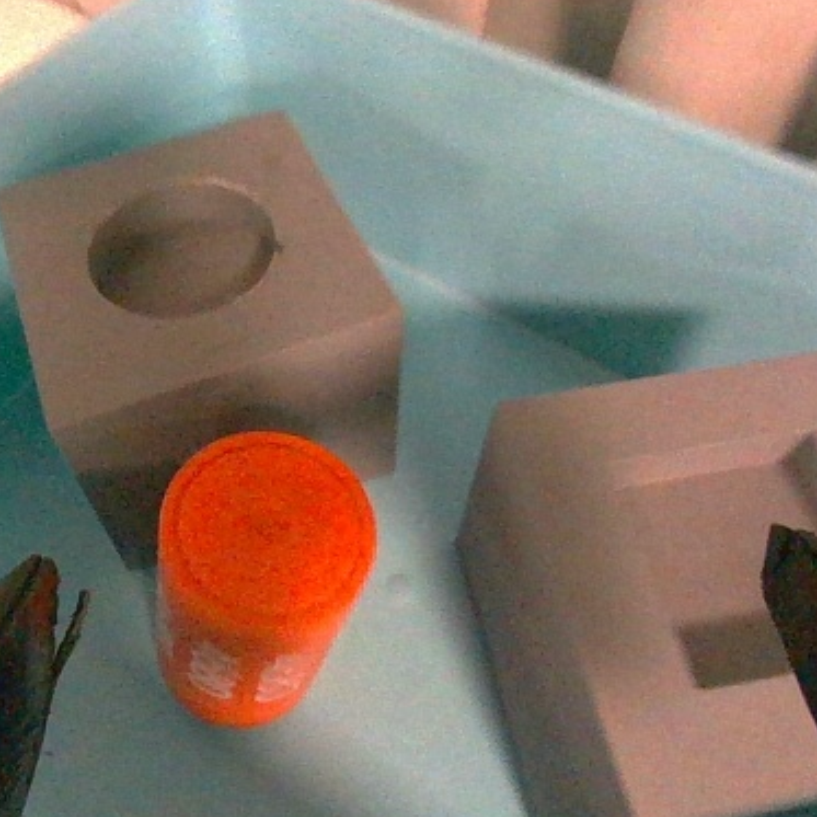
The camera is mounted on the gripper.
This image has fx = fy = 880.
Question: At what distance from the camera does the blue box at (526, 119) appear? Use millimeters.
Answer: 260 mm

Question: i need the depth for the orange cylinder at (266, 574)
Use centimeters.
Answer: 17.0 cm

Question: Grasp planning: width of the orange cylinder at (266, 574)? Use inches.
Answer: 1.6 in

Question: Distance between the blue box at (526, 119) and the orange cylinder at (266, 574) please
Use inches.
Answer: 6.4 in

